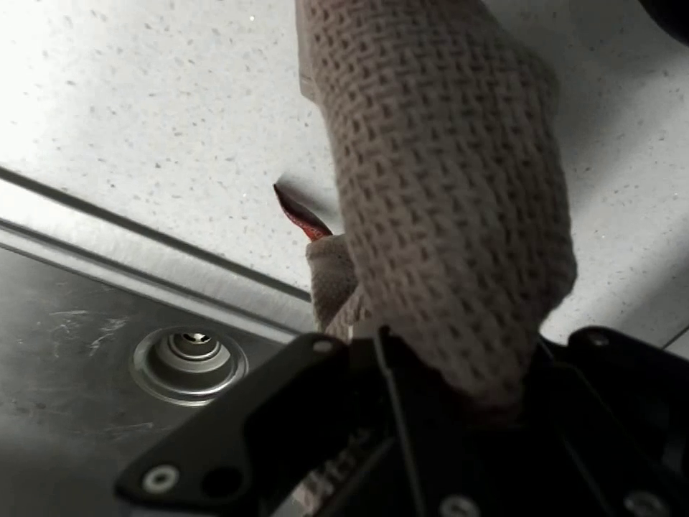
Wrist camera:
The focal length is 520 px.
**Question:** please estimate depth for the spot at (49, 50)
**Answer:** around 23.3 cm

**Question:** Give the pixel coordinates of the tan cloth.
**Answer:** (453, 179)

